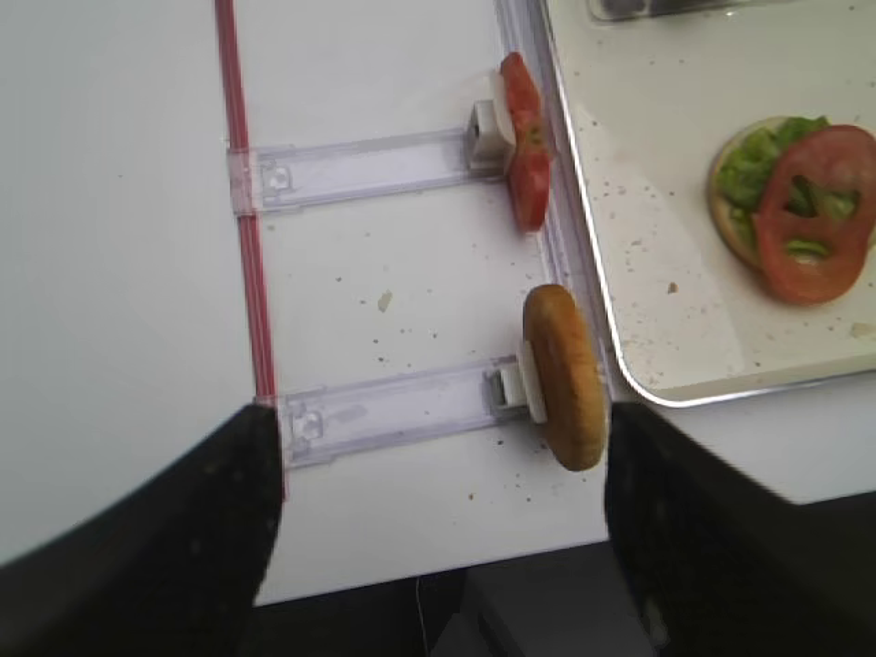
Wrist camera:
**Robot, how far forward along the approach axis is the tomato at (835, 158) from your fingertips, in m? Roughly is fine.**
0.25

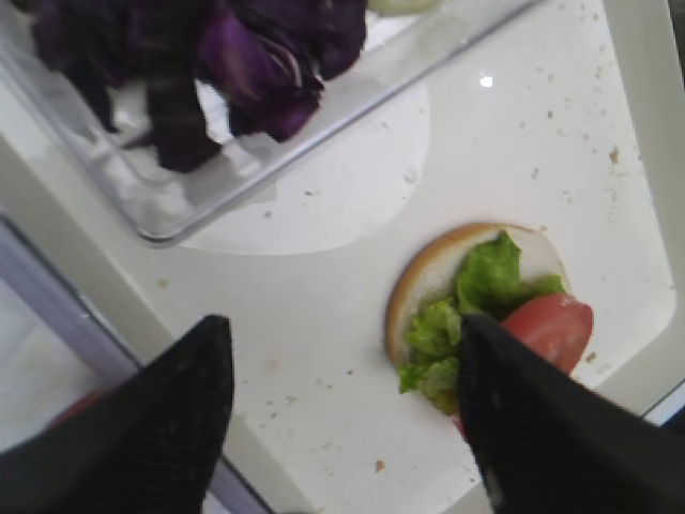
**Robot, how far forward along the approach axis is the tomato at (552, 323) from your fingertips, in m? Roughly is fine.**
0.07

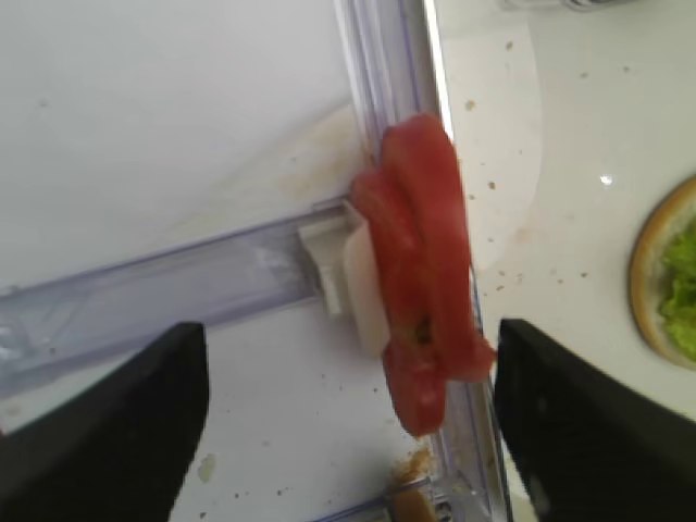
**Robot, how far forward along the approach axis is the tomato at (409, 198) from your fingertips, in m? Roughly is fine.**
0.04

